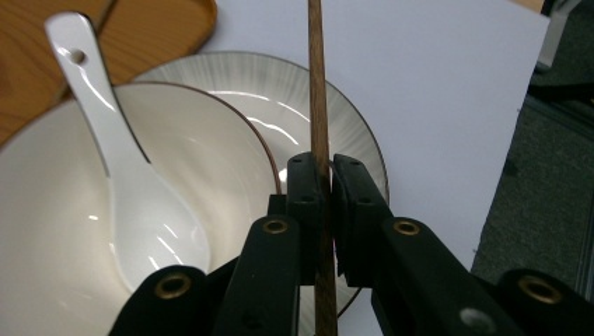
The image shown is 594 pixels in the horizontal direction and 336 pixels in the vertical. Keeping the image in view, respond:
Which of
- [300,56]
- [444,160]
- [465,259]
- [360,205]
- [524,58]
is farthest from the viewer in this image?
[524,58]

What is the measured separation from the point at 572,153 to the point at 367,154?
1219 mm

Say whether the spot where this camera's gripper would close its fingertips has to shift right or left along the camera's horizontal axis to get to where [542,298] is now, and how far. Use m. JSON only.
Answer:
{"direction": "right", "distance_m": 0.036}

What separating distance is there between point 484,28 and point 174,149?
284mm

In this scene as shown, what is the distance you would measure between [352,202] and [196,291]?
43mm

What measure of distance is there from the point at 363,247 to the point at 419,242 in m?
0.016

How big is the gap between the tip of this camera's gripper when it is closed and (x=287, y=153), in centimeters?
8.8

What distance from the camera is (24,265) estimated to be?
0.408 ft

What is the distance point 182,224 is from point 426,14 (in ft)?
0.889

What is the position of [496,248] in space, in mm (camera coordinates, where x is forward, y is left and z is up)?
(869, -579, -229)

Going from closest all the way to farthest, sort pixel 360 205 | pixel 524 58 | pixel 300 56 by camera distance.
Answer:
pixel 360 205 → pixel 300 56 → pixel 524 58

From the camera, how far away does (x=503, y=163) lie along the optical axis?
0.220 meters

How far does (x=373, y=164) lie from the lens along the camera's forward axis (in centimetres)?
17.6

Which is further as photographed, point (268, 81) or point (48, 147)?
point (268, 81)

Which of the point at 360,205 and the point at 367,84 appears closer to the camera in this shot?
the point at 360,205

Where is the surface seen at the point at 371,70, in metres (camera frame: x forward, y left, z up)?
(0.242, -0.061, 0.079)

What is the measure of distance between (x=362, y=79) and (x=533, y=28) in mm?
181

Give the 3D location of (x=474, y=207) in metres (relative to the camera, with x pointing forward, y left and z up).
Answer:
(0.204, -0.121, -0.026)

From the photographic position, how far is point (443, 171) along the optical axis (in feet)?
0.699

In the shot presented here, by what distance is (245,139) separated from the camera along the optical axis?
13.5cm

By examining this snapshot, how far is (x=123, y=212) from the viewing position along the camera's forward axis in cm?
14.0

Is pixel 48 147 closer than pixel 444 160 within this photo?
Yes

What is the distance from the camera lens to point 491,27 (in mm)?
274

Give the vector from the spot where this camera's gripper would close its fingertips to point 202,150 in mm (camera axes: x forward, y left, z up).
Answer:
(48, 58, 18)

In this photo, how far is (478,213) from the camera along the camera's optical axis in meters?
0.203

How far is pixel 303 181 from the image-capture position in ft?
0.295

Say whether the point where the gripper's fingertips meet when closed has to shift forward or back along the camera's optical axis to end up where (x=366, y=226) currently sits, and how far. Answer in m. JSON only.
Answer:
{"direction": "back", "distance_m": 0.035}
